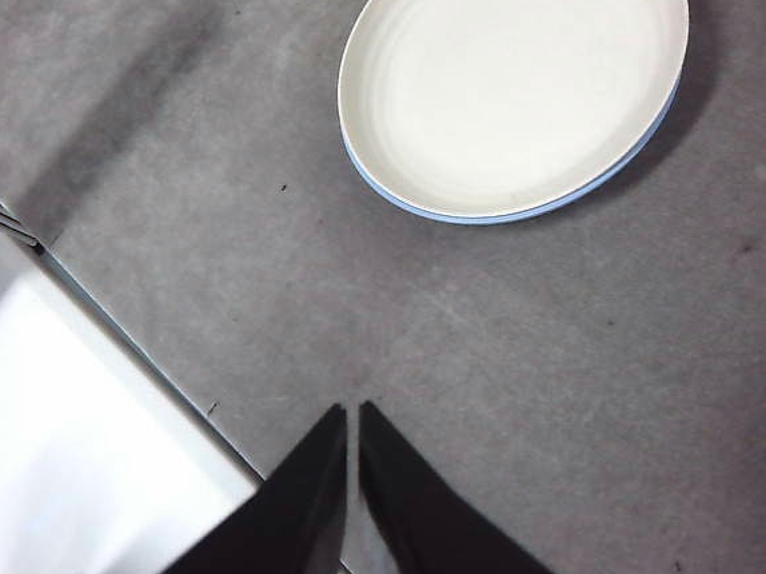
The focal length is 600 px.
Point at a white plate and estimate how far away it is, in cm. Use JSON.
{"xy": [503, 83], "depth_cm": 37.5}
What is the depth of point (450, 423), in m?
0.326
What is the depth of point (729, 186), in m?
0.311
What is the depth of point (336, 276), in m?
0.384
